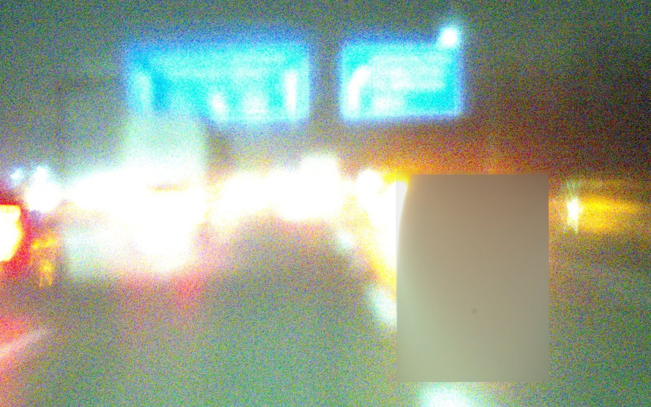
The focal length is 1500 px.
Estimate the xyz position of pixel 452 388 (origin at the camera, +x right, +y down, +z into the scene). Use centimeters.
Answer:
(95, 136, 1112)

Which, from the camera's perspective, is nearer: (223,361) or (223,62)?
(223,361)

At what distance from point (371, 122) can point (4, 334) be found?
204 ft

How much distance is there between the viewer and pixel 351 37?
77246 millimetres

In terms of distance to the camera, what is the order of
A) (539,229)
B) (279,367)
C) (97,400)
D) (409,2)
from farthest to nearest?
(409,2) → (539,229) → (279,367) → (97,400)

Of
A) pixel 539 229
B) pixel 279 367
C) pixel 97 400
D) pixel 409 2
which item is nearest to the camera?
pixel 97 400

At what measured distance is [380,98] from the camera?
254 feet

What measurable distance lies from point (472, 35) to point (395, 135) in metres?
6.45

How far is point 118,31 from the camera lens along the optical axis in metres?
76.9

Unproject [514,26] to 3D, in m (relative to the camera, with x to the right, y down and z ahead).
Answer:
(9.72, -9.05, 77.01)

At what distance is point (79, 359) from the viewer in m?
13.5

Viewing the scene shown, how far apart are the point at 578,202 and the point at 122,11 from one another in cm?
3544

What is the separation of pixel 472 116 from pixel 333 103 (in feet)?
23.6

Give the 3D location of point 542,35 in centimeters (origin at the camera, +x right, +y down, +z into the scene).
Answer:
(1113, -853, 7672)

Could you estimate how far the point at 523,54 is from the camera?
76952 mm

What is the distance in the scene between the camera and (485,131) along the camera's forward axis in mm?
77312

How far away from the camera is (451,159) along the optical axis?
77.5m

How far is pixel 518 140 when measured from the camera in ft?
254

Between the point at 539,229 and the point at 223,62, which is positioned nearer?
the point at 539,229

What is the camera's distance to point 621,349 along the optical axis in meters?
14.5

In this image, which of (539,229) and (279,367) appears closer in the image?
(279,367)

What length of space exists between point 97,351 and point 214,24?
63791 mm

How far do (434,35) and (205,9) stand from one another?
11815 millimetres
